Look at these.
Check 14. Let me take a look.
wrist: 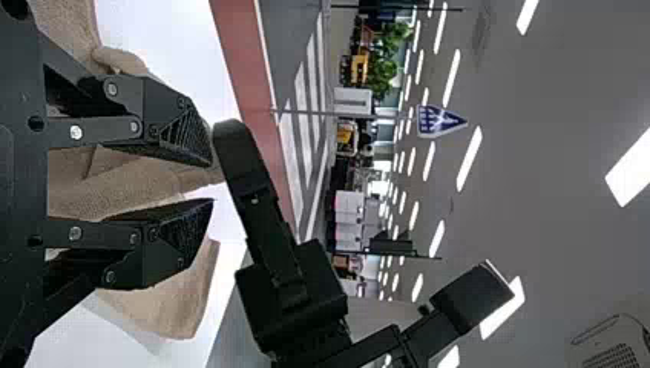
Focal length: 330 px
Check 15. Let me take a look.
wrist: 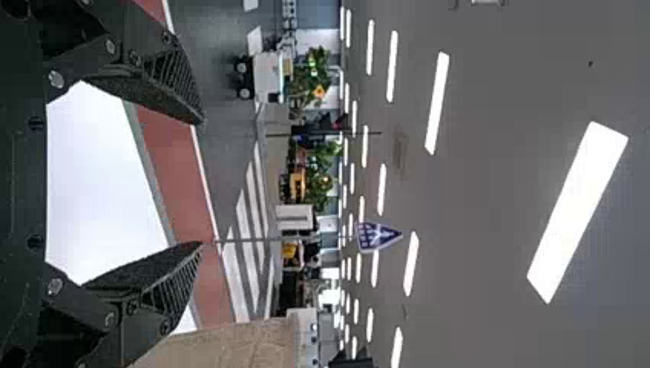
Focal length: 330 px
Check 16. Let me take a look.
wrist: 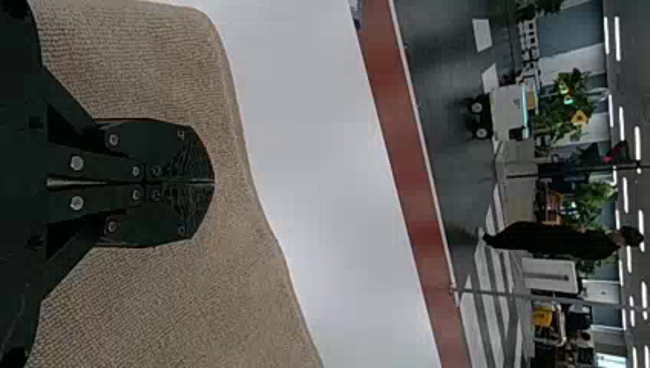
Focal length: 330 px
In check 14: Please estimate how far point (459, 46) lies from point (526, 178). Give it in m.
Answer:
4.11
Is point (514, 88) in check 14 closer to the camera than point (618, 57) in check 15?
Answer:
No
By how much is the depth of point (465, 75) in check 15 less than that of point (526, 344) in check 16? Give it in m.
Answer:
3.63
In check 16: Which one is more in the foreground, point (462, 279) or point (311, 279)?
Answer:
point (311, 279)
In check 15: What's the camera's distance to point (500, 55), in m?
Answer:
2.77
